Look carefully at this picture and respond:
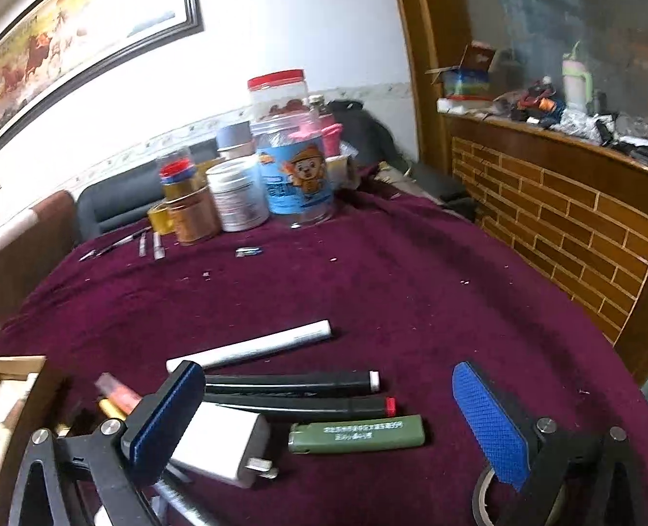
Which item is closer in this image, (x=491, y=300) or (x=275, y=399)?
(x=275, y=399)

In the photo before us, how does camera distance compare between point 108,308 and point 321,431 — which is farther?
point 108,308

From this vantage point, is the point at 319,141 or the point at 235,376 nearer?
the point at 235,376

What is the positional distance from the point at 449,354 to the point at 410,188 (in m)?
0.355

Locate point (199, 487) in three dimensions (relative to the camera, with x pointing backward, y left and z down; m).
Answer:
(-0.133, 0.078, 0.137)

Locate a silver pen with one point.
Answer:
[208, 525]

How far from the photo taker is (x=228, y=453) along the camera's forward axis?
0.133 m

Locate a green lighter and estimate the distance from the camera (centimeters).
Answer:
(358,435), 14.8 centimeters

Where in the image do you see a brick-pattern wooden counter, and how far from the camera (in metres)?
(561, 220), 0.619 metres

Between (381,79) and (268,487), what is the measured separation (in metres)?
1.833

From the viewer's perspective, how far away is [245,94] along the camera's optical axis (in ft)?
4.605

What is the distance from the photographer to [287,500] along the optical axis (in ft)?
0.415

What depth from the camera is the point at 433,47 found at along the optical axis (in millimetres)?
1009

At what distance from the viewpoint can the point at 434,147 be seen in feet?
4.451

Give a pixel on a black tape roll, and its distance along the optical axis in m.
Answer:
(479, 501), 0.095 m

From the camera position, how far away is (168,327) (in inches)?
11.00

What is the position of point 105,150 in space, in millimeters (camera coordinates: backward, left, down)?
(-1347, 1309, -691)

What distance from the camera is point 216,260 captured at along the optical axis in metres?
0.388

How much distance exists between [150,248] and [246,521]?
0.476 meters

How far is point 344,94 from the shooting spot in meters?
1.491

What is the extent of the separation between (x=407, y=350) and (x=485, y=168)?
96.2 cm

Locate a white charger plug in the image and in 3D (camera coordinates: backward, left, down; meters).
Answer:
(222, 447), at (-0.136, 0.057, 0.102)

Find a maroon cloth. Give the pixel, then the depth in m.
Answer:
[392, 288], 0.278 m
